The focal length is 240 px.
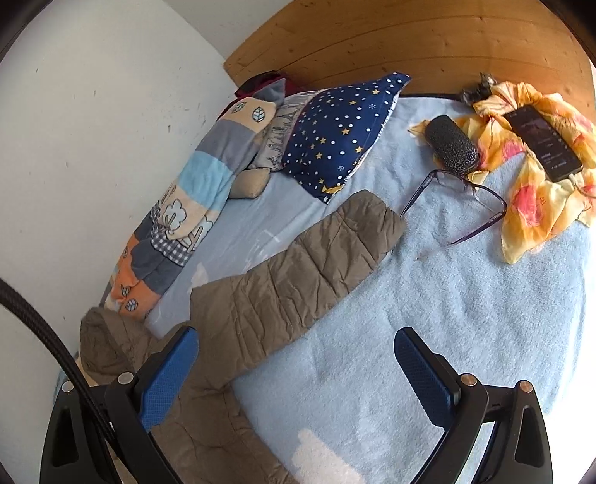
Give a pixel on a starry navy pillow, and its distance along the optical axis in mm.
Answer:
(339,143), 459 mm

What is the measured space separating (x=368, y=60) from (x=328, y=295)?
2.029ft

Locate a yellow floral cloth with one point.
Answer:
[532, 209]

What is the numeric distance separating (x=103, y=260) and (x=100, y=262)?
1.8 cm

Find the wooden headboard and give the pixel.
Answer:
(397, 43)

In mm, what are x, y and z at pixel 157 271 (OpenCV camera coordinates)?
(-452, 87, 670)

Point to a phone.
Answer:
(542, 141)

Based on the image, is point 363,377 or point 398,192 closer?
point 363,377

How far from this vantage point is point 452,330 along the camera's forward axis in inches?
8.51

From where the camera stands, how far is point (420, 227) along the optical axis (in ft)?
1.00

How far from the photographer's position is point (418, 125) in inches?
15.99

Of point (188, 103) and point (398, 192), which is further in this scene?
point (188, 103)

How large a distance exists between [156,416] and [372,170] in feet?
1.55

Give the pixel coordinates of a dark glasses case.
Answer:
[451,149]

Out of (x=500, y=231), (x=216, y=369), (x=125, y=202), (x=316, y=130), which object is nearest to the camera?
(x=500, y=231)

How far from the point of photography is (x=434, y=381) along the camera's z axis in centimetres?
6.6

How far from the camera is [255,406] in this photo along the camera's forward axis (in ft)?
1.05

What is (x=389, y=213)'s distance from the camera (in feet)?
1.06

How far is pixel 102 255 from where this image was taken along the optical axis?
2.958ft

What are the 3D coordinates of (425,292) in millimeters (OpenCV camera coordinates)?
(156, 59, 258)

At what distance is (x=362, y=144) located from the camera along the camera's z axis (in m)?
0.45

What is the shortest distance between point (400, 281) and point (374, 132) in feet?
1.07
